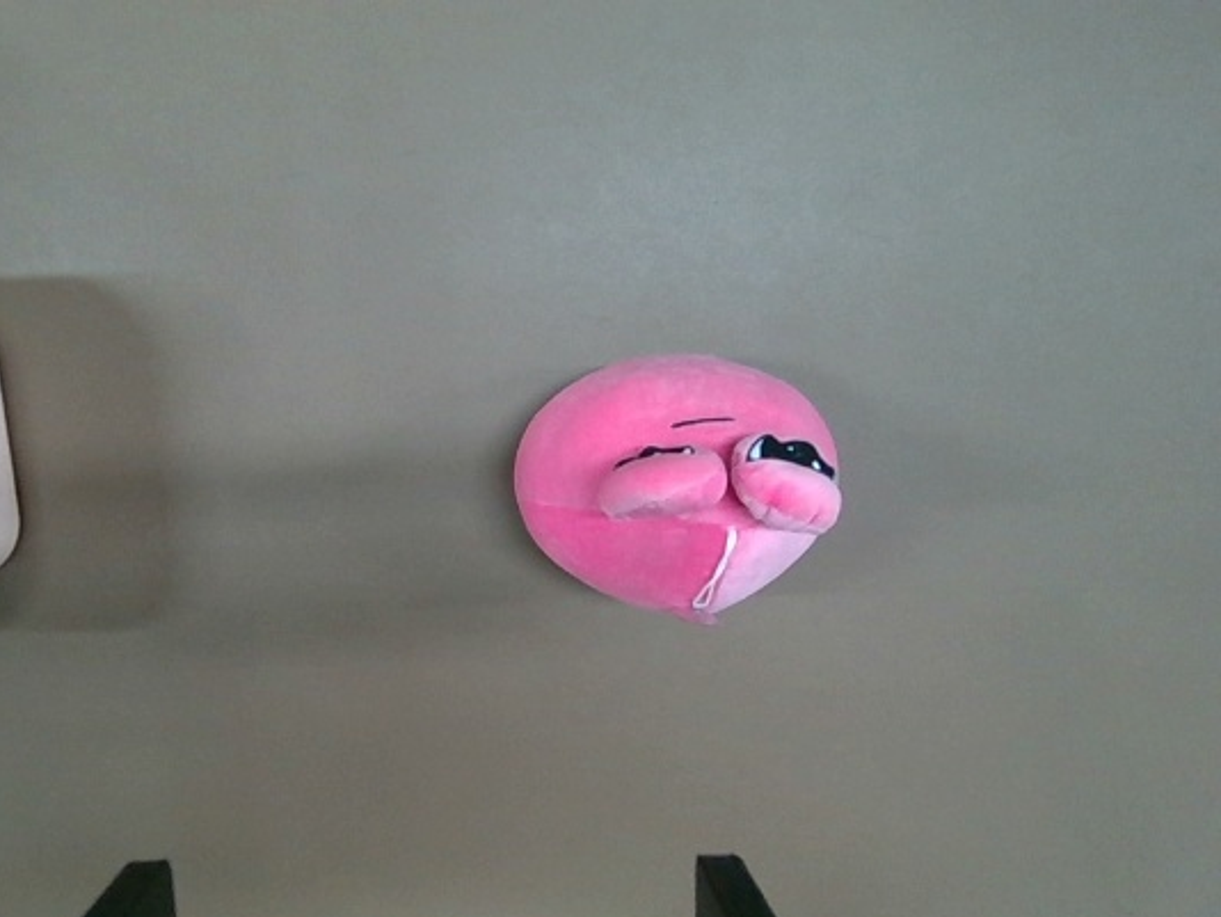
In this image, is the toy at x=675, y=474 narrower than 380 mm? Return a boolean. True
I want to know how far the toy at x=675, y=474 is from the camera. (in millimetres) It's 412 mm away.
